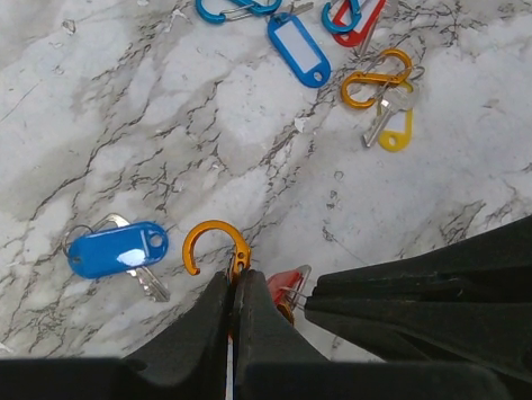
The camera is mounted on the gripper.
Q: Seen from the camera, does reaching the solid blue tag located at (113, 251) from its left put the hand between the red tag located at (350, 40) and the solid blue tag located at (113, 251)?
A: no
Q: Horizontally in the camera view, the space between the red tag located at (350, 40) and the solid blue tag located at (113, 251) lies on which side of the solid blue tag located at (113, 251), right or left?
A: right
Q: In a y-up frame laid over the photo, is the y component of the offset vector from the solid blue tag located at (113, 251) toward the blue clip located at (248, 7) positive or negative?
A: positive
